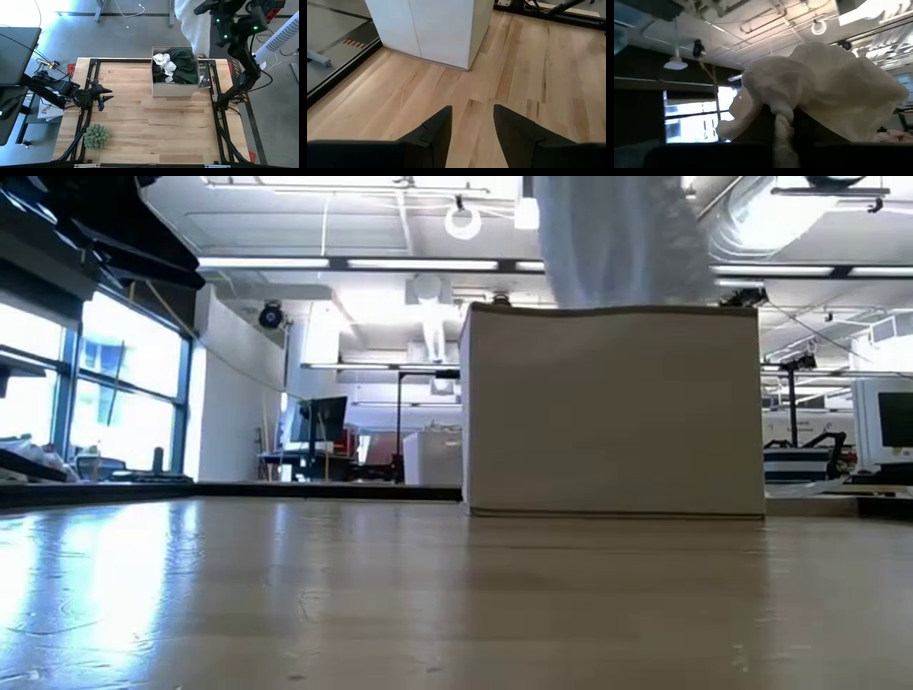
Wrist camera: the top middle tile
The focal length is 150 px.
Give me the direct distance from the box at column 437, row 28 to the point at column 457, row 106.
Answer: A straight line from the box at column 437, row 28 to the point at column 457, row 106 would be 183 millimeters long.
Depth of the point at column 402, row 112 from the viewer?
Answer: The scene depth at the point at column 402, row 112 is 331 millimeters.
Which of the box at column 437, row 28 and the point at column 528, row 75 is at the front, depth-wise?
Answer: In the depth comparison of the box at column 437, row 28 and the point at column 528, row 75, the closer one is the box at column 437, row 28.
